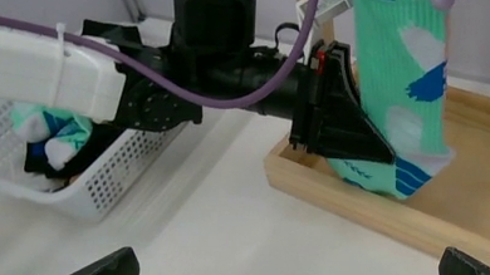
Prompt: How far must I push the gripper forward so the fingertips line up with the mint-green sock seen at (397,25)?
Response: 23.9 cm ahead.

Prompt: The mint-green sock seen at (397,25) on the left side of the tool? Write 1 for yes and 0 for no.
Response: 0

